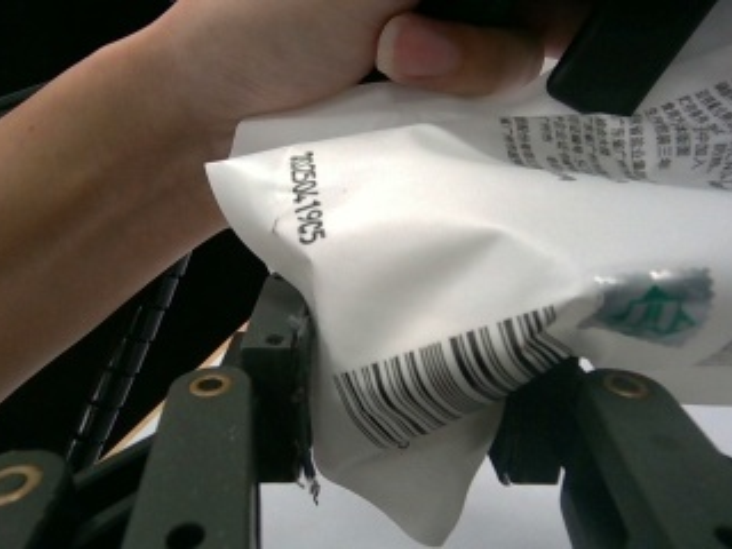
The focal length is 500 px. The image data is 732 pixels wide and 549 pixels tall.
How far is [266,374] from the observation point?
7.5 centimetres

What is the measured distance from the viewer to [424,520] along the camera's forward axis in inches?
3.50

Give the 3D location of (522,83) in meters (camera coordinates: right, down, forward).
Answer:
(0.039, -0.048, 0.126)

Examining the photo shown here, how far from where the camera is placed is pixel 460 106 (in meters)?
0.124

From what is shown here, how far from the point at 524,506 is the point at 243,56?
208 mm

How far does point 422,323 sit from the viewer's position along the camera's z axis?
0.076 metres

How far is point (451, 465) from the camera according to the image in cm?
8.6

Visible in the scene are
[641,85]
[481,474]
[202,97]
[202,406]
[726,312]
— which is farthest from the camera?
[481,474]

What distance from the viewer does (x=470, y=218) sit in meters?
0.077

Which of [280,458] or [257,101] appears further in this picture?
[257,101]

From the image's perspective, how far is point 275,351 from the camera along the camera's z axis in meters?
0.074

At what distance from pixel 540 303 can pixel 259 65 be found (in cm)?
9.6

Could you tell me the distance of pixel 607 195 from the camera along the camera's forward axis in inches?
3.80

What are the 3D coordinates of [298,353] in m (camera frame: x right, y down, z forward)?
(-0.011, 0.012, 0.077)

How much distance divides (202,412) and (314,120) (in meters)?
0.089

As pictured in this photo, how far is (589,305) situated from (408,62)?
77 mm

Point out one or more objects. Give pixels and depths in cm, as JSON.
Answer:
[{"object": "white pouch", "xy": [456, 250], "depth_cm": 7.6}]

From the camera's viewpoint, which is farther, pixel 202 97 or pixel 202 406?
pixel 202 97
